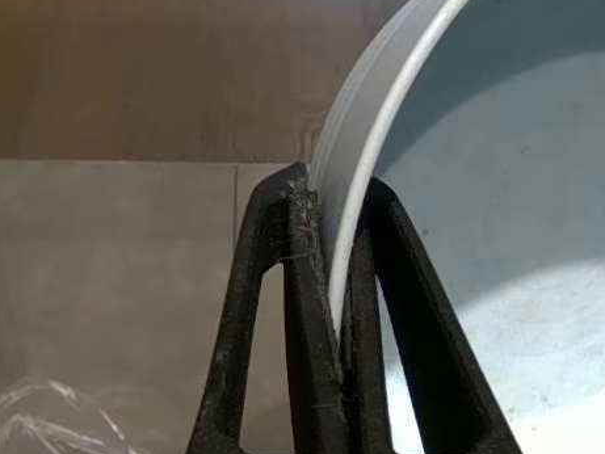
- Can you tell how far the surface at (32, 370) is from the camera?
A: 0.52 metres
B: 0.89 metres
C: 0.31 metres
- B: 0.89 metres
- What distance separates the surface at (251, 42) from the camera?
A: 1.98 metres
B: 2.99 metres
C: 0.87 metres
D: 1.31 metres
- D: 1.31 metres
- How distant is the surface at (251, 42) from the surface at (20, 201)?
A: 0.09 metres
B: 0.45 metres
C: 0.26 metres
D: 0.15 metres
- B: 0.45 metres
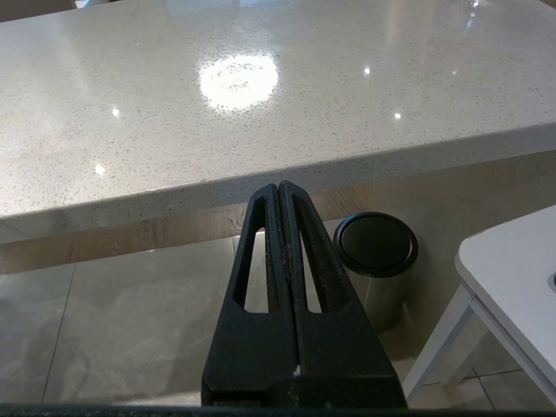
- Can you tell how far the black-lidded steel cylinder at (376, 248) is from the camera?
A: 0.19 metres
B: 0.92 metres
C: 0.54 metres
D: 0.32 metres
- B: 0.92 metres
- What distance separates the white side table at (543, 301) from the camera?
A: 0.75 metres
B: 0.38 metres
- B: 0.38 metres
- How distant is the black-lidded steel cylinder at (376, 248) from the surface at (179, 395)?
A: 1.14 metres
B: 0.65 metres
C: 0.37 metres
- B: 0.65 metres
